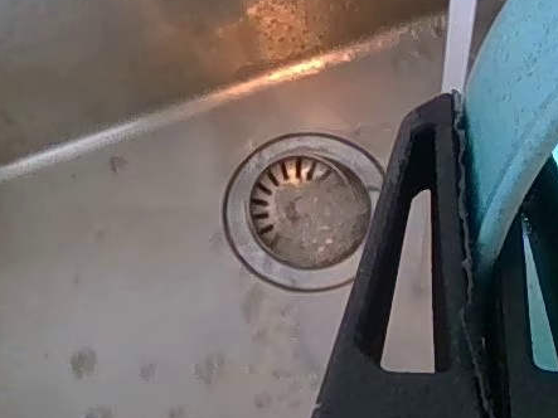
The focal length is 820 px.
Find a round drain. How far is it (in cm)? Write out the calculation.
Location: (305, 185)
Edge pixels: (275, 284), (318, 135)
Apparent size = √((318 − 275)² + (284 − 135)²) = 155 px
Real size ≈ 11.2 cm
Depth = focal length × real size ÷ apparent size = 820 × 11.2 ÷ 155 = 59.3 cm
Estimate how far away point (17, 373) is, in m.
0.504
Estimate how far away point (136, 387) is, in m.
0.507
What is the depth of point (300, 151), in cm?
58.6
